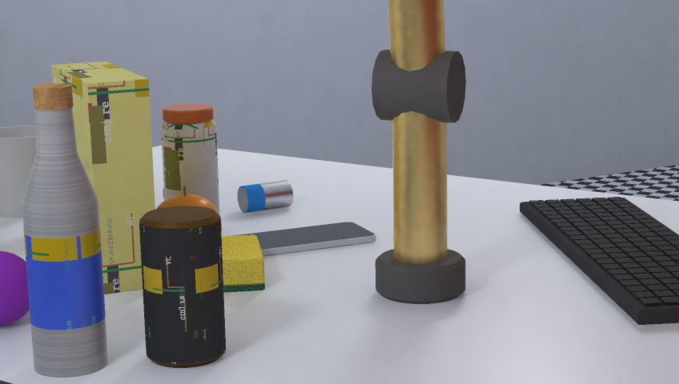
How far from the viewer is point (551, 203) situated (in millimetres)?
1536

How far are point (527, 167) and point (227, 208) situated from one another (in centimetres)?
330.9

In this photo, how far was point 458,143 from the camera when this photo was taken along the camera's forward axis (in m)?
4.654

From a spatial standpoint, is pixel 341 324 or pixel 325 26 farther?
pixel 325 26

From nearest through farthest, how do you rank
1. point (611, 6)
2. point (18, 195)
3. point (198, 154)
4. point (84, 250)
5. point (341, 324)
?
point (84, 250) < point (341, 324) < point (198, 154) < point (18, 195) < point (611, 6)

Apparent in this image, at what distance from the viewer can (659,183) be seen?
15.868 feet

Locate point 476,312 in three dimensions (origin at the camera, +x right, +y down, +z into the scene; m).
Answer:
(0.125, 0.110, 1.190)

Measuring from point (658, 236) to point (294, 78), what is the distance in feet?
9.807

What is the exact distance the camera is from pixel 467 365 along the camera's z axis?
1.055 metres

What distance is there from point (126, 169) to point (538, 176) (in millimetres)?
3722

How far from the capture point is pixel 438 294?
1214 mm

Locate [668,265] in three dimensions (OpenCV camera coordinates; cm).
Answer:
(31.9, 7.1, 126.9)

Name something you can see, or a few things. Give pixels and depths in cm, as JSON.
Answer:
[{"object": "battery", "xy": [265, 196], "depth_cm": 158.8}, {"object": "can", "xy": [182, 286], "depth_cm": 104.2}]

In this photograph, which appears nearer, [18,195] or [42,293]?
[42,293]

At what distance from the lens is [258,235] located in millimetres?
1449

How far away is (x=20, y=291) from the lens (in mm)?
1155

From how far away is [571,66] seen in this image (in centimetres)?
483.2

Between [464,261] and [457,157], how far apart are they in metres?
3.442
